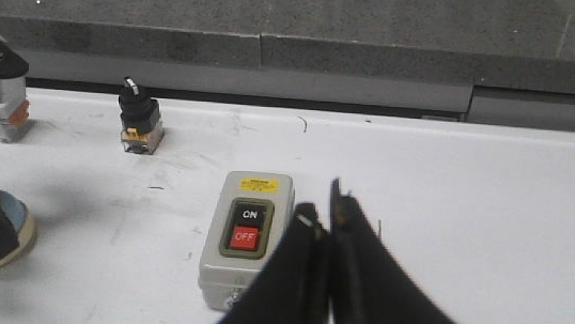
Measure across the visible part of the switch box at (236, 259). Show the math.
Physical size ~ 10.7 cm
Edges: (220, 309), (266, 172)
Size in the image = sqrt((266 - 220)**2 + (309 - 172)**2) = 145 px
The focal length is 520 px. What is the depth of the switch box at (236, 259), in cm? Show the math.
Distance = focal length * physical size / size in the image = 520 * 10.7 / 145 = 38.4 cm
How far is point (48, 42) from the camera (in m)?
0.552
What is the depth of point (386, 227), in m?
0.456
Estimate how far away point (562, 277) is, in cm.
42.1
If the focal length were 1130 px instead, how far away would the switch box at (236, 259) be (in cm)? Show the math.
Distance = focal length * physical size / size in the image = 1130 * 10.7 / 145 = 83.4 cm
